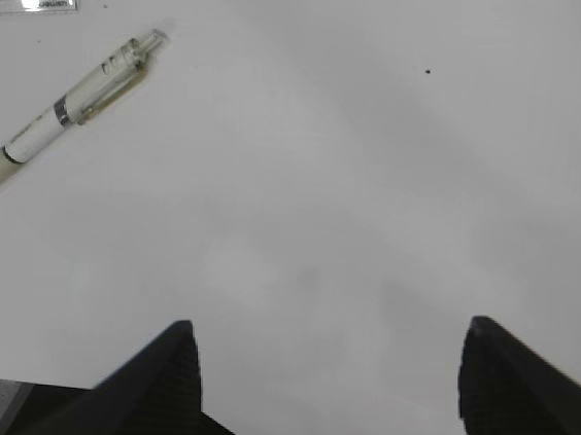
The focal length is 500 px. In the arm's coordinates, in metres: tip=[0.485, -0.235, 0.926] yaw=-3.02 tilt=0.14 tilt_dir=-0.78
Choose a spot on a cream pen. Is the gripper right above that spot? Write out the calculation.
Cream pen: at (72, 100)
Going straight down, the gripper lands at: (345, 193)
Gap right in the image ≈ -0.128 m
Gap up in the image ≈ 0.044 m
Image right, in the arm's axes = (cos(yaw), sin(yaw)) = (cos(-3.02), sin(-3.02)) = (-0.993, -0.121)
Image up, in the arm's axes = (-sin(yaw), cos(yaw)) = (0.121, -0.993)
Move = gap right · image right + gap up · image up = -0.128 · (-0.993, -0.121) + 0.044 · (0.121, -0.993) = (0.132, -0.028) m
Target = tip + move = (0.485, -0.235) + (0.132, -0.028) = (0.617, -0.263) m
Distance to move = √(0.132² + (-0.028)²) = 0.135 m
Lined up (within 0.02 m)? 0.135 ≥ 0.02, so no
